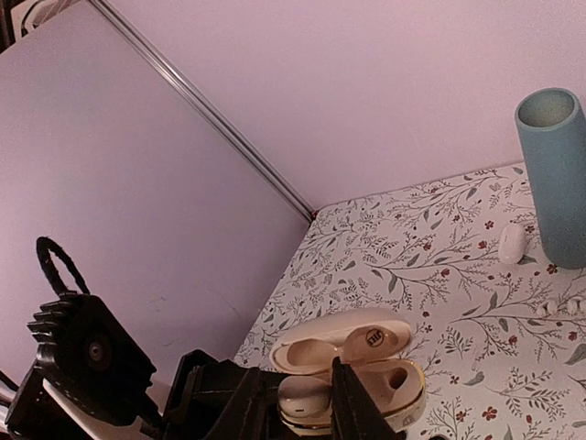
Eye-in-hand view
The cream earbud at (x=303, y=395) or the point at (x=524, y=328), which one's closer?
The cream earbud at (x=303, y=395).
What depth would a depth sensor at the camera report for the point at (x=509, y=27)?
About 31.2 centimetres.
Tell me the distance from the viewpoint to the point at (x=406, y=379).
About 9.3 centimetres.
Range to the point at (x=557, y=305)?
About 27.0 centimetres.
Could you tell me how far apart the cream earbud at (x=303, y=395) and the point at (x=509, y=27) really are?
About 49.7 centimetres.
From this vantage point, how far off is the point at (x=293, y=324)?
About 62.3 centimetres.
How far does the point at (x=378, y=81) lie from the point of view of this shot?
About 50.9 centimetres.
